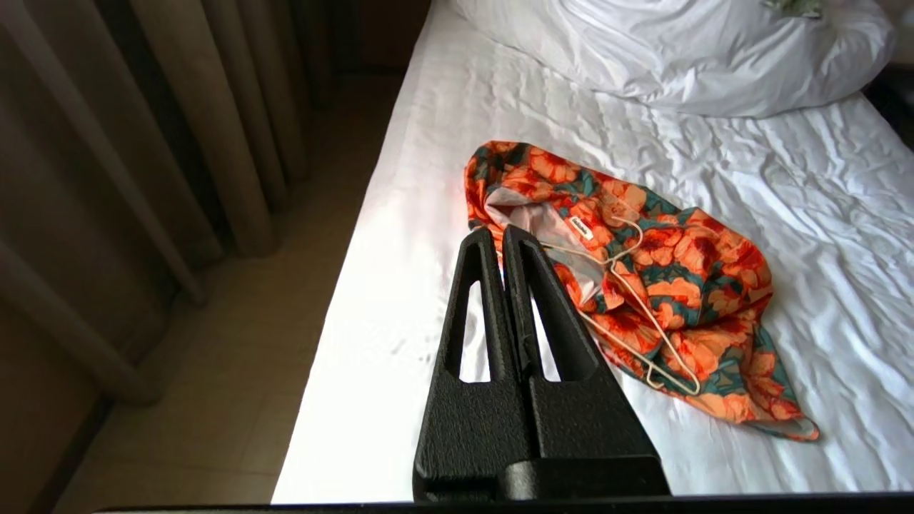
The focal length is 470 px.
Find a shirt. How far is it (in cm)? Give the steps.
Position in the image: (685, 285)
Edges: (465, 168), (781, 363)
Apparent span = √((781 - 465)² + (363 - 168)²) = 371 px
True span ≈ 57.4 cm
Distance = focal length · true span / apparent span = 470 · 57.4 / 371 = 72.7 cm
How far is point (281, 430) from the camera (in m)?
1.17
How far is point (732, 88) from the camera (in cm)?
103.3
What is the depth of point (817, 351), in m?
0.68
